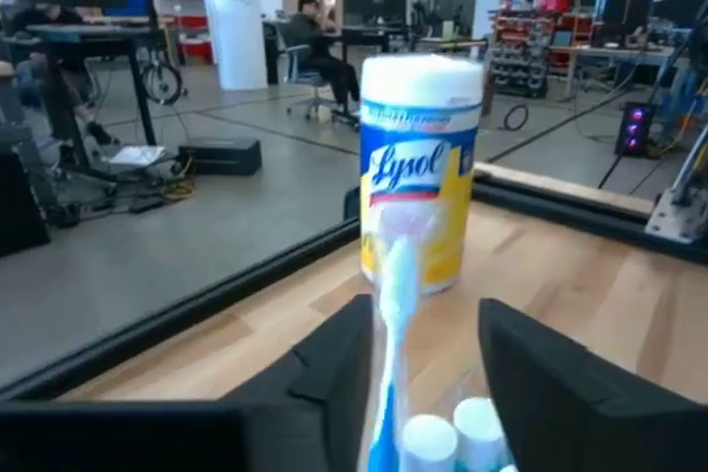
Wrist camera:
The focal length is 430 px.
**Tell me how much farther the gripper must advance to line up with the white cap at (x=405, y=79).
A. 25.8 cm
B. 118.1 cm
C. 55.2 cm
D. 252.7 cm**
A. 25.8 cm

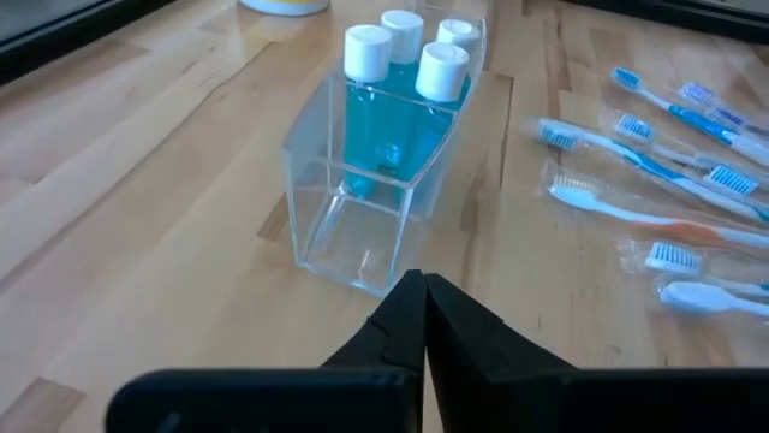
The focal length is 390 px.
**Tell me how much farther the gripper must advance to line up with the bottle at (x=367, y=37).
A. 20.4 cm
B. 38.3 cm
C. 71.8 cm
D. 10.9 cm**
D. 10.9 cm

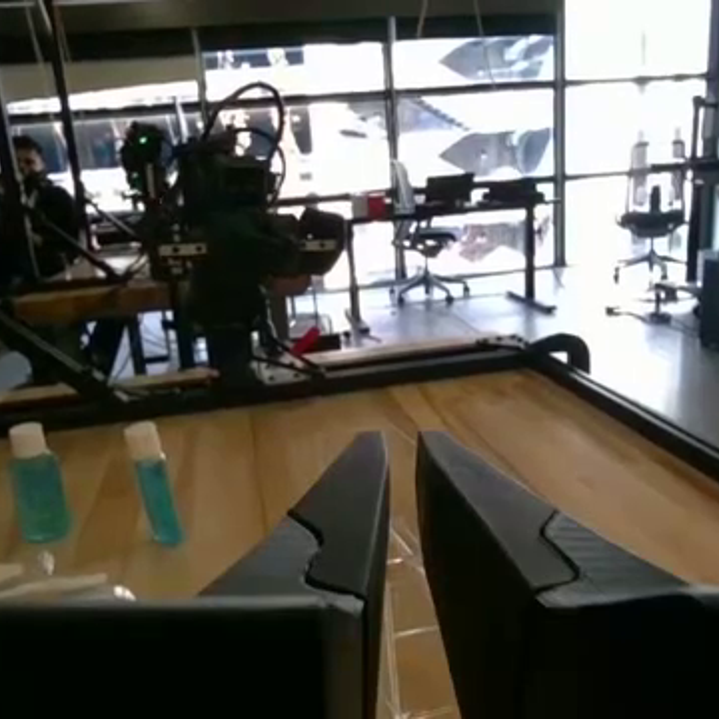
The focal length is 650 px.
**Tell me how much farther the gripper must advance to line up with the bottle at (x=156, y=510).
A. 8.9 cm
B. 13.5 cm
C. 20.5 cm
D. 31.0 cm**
D. 31.0 cm

